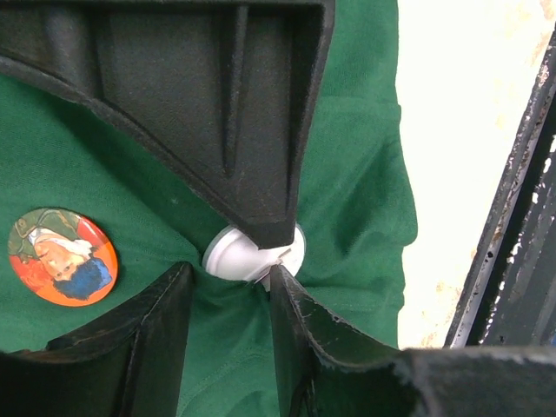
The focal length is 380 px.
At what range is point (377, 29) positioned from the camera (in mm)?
182

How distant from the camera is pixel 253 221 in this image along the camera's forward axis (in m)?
0.126

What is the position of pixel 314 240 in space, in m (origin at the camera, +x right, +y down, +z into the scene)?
(0.018, 0.016, 0.186)

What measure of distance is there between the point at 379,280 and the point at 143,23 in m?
0.162

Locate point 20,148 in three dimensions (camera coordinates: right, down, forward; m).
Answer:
(-0.106, -0.025, 0.146)

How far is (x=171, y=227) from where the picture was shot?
0.552 feet

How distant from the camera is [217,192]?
0.385 feet

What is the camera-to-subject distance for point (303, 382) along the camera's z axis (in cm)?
6.7

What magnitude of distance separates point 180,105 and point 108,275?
0.299ft

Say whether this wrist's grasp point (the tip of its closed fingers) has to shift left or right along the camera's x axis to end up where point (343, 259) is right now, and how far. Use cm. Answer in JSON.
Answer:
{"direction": "right", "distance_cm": 5.0}

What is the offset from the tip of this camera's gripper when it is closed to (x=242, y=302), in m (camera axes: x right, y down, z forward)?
(0.001, 0.020, 0.032)

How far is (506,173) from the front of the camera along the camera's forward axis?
23.3 cm

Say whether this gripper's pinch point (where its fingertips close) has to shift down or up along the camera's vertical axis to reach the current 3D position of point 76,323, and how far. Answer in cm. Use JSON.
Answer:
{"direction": "down", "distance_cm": 2.8}

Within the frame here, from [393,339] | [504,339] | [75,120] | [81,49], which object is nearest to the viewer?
[81,49]

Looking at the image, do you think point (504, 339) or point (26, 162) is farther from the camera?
point (504, 339)

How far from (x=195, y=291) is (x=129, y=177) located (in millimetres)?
60

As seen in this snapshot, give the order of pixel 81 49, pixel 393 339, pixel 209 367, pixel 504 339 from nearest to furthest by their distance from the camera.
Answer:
1. pixel 81 49
2. pixel 209 367
3. pixel 393 339
4. pixel 504 339

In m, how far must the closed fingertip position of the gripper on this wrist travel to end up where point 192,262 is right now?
0.032

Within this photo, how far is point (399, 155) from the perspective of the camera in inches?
7.67

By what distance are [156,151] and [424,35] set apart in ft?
0.526

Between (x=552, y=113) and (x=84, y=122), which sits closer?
(x=84, y=122)

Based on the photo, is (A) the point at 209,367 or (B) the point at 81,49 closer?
(B) the point at 81,49

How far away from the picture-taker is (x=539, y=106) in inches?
9.06

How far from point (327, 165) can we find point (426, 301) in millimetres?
112

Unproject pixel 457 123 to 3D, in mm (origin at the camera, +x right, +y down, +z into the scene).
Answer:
(98, -47, 214)

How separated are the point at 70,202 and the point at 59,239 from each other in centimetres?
1.6

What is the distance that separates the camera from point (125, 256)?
165mm
